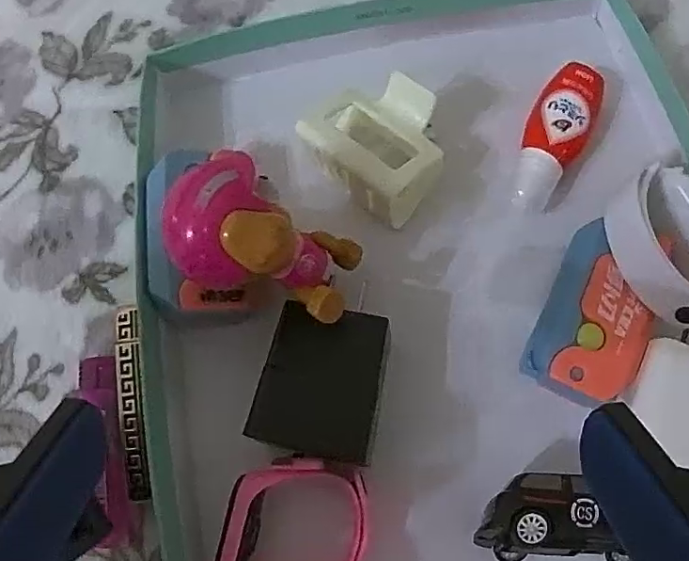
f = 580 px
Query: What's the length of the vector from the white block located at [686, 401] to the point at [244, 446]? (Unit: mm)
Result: about 162 millimetres
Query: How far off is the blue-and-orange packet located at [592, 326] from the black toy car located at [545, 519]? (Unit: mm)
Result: about 70 millimetres
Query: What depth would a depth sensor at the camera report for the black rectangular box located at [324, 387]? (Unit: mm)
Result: about 189 millimetres
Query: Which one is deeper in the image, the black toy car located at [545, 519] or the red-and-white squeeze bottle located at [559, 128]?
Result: the red-and-white squeeze bottle
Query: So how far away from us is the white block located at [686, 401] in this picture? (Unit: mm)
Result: about 173 millimetres
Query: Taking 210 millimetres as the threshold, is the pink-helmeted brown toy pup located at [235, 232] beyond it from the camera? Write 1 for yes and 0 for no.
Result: 0
